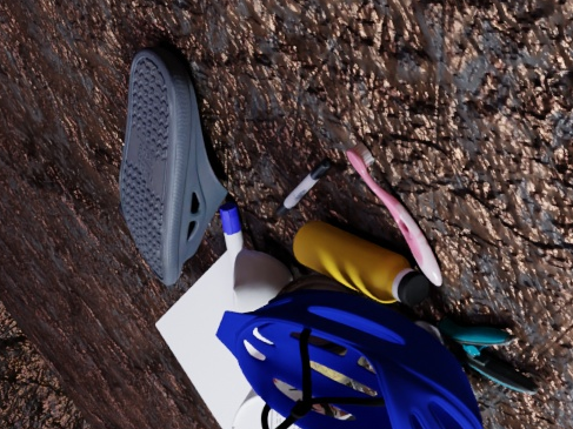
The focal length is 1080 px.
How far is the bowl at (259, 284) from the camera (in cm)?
112.1
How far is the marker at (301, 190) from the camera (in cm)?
96.8
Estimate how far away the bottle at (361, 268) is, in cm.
93.2
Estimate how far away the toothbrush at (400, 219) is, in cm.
85.6
